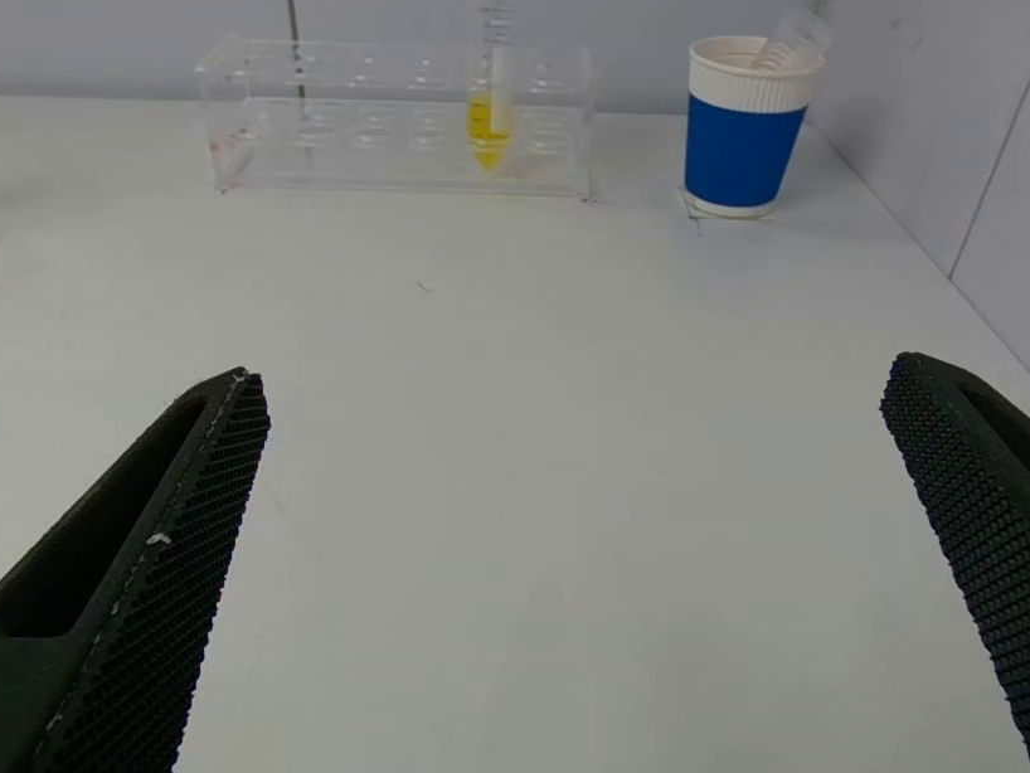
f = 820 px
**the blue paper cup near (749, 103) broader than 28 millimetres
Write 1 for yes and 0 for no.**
1

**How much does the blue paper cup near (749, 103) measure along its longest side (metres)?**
0.111 metres.

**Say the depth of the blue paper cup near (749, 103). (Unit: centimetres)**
45.8 centimetres.

